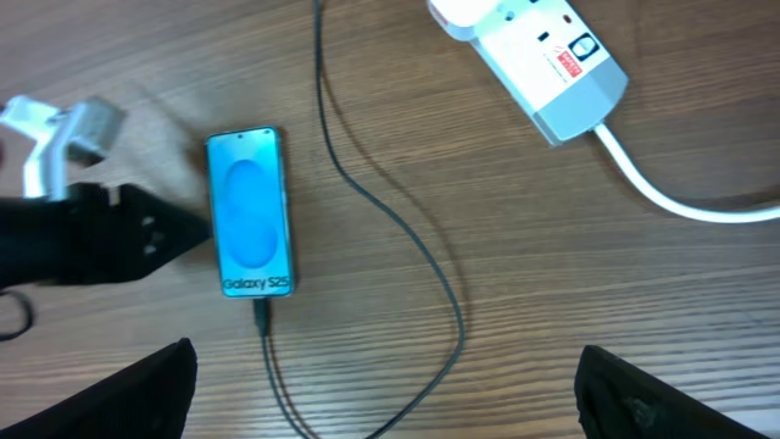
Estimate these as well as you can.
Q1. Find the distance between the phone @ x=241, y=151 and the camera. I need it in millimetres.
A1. Roughly 340 mm

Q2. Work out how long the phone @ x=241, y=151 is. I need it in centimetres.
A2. Roughly 14.4 cm

